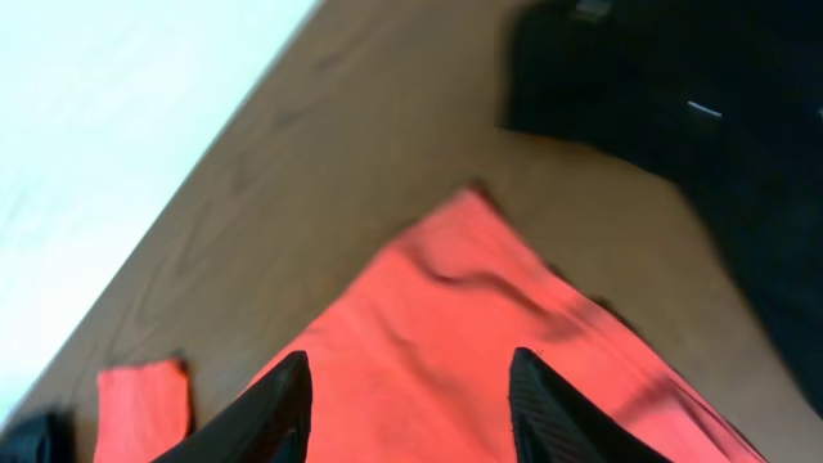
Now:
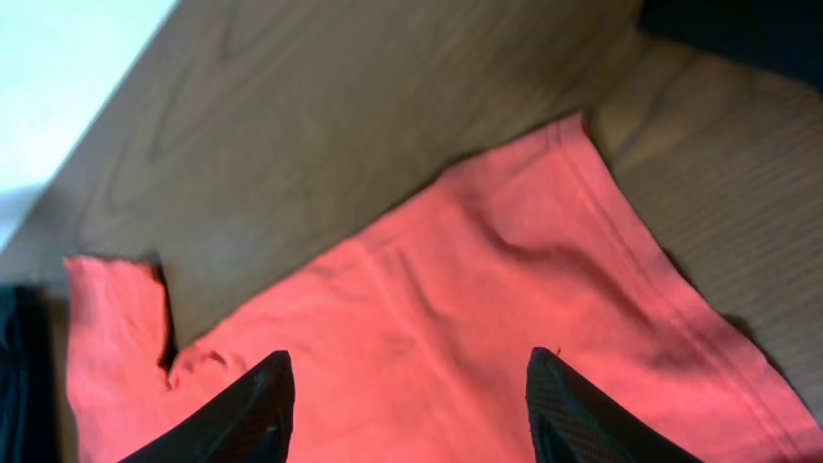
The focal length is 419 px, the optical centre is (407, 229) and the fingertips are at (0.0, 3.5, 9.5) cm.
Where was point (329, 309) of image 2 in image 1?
[324, 361]
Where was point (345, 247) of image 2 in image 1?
[332, 308]
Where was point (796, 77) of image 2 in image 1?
[600, 145]
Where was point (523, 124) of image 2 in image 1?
[440, 196]
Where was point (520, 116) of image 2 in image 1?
[437, 192]
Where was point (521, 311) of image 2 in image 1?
[459, 324]
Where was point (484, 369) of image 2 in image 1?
[438, 376]
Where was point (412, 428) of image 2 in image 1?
[395, 444]
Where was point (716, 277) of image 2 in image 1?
[580, 273]
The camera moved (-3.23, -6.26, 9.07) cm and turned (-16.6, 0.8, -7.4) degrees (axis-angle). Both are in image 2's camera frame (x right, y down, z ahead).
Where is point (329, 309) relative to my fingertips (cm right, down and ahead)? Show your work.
Same point in image 1: (324, 361)
Lens distortion: small
With the camera's turn undone = (324, 361) rotated by (16.6, -0.8, 7.4) degrees = (314, 224)
Disparity in y = 224 − 309 = -85 px
Pixels from centre = 224 − 229 = -5 px
Depth = (focal length × move down − pixels from centre × move ahead) / disparity = (419 × (-6.26) − (-5) × 9.07) / (-85) = (-2622.94 − (-45.35)) / (-85) = -2577.59 / (-85) = 30.3 cm
Right of the camera = (x − centre x) × depth / focal length = (329 − 407) × 30.3 / 419 = -5.6 cm
Down from the camera = (y − centre y) × depth / focal length = (309 − 229) × 30.3 / 419 = 5.8 cm
From the fingertips = (right, down, depth) − fingertips = (-5.6, 5.8, 30.3) − (0.0, 3.5, 9.5) = (-5.6, 2.3, 20.8) cm
Would closing now pinch that exact spot? no
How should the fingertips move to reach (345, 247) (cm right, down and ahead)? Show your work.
Same point in image 1: (332, 308)
Lens distortion: small
With the camera's turn undone = (332, 308) rotated by (16.6, -0.8, 7.4) degrees = (325, 175)
Disparity in y = 175 − 247 = -72 px
Pixels from centre = 175 − 229 = -54 px
Depth = (focal length × move down − pixels from centre × move ahead) / disparity = (419 × (-6.26) − (-54) × 9.07) / (-72) = (-2622.94 − (-489.78)) / (-72) = -2133.16 / (-72) = 29.6 cm
Right of the camera = (x − centre x) × depth / focal length = (345 − 407) × 29.6 / 419 = -4.4 cm
Down from the camera = (y − centre y) × depth / focal length = (247 − 229) × 29.6 / 419 = 1.3 cm
From the fingertips = (right, down, depth) − fingertips = (-4.4, 1.3, 29.6) − (0.0, 3.5, 9.5) = (-4.4, -2.2, 20.1) cm
Would closing now pinch that exact spot? no
